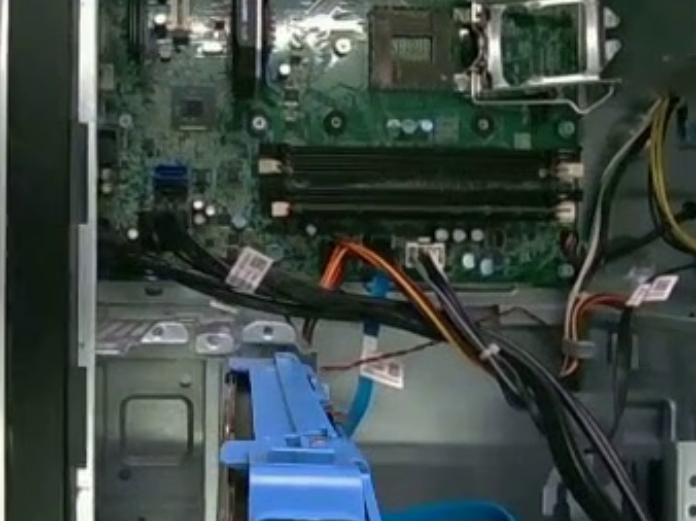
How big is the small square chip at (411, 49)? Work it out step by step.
Real size ≈ 4.3 cm
Opposite edges: (369, 49), (454, 49)
Size in pixels = 454 − 369 = 85 px
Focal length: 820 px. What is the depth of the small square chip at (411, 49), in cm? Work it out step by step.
Distance from the camera = focal length × real size / size in pixels = 820 × 4.3 / 85 = 41.5 cm
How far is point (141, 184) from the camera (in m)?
0.404
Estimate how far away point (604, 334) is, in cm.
38.3
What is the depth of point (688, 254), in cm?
41.6
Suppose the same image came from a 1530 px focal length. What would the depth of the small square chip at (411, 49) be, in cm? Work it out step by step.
Distance from the camera = focal length × real size / size in pixels = 1530 × 4.3 / 85 = 77.4 cm
